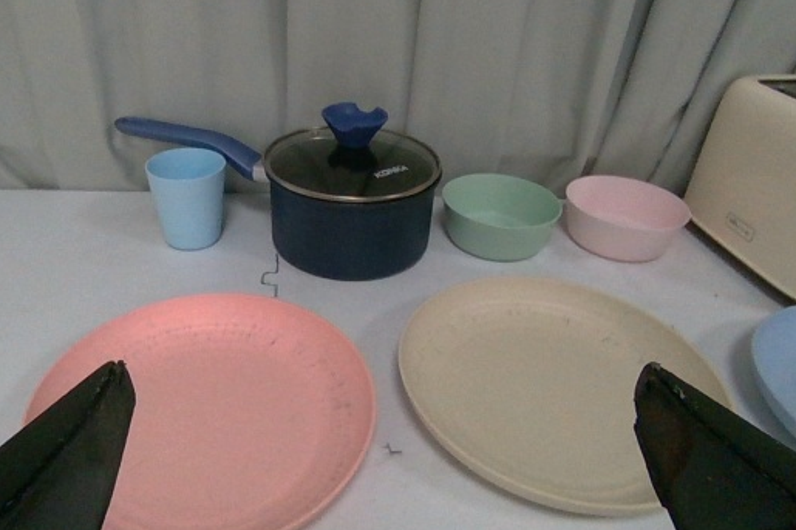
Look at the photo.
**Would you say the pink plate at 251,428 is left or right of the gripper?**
left

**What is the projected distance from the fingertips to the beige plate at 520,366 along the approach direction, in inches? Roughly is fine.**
~11in

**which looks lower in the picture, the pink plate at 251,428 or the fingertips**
the pink plate at 251,428

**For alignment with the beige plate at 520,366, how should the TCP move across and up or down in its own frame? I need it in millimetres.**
148mm right, 250mm down

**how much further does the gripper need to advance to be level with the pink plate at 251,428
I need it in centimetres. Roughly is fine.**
~22cm

